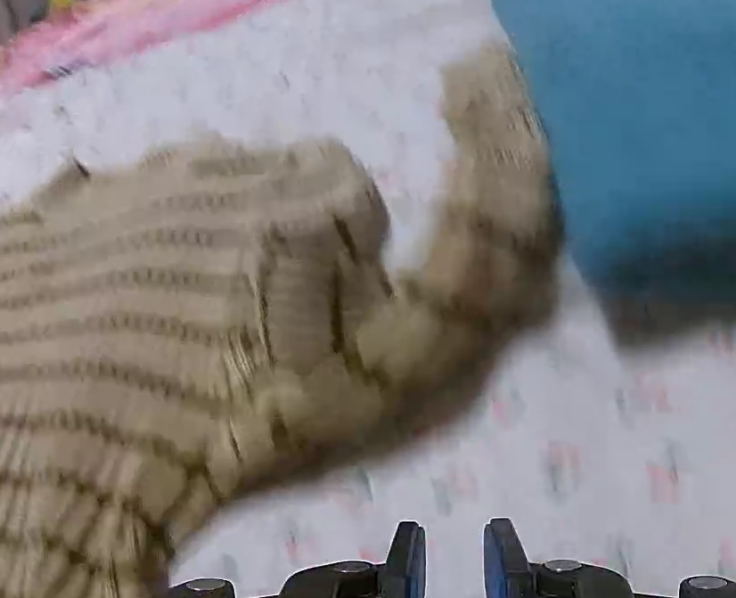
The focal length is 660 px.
(1) Guess how far the point at 262,561 is from the lens.
Solution: 198 mm
(2) Camera-to-point at 574,490 range?
Solution: 178 mm
(3) Tell me whether the sweater at 77,332 is closer to the camera than the point at 717,305. Write 1 for yes and 0 for no.
Solution: 0
